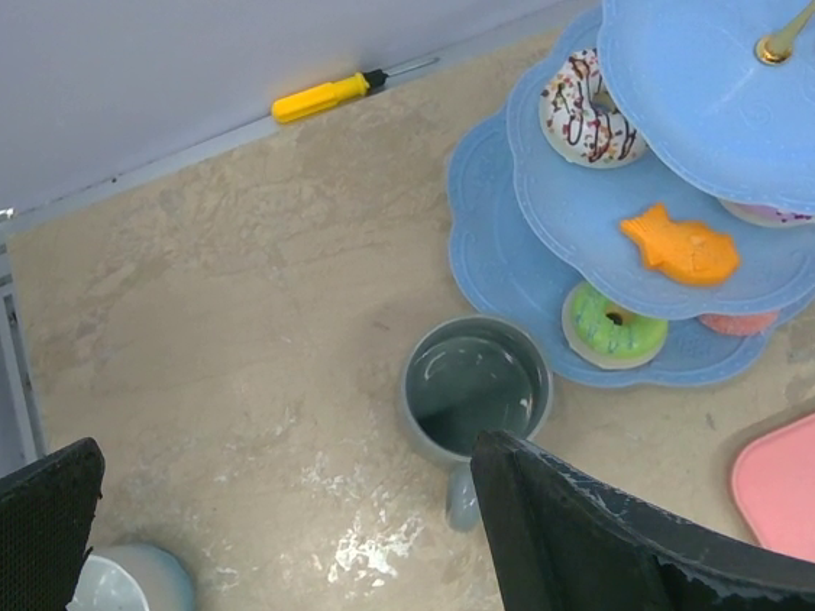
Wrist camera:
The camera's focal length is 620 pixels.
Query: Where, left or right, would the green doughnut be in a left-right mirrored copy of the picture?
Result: Left
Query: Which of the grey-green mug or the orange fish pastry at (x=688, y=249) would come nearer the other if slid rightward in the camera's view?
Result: The grey-green mug
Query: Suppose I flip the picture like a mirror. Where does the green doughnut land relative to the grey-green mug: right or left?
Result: Left
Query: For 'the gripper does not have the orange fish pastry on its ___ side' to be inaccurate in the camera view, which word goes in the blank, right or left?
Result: Right
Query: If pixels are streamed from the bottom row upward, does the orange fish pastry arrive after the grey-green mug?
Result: Yes
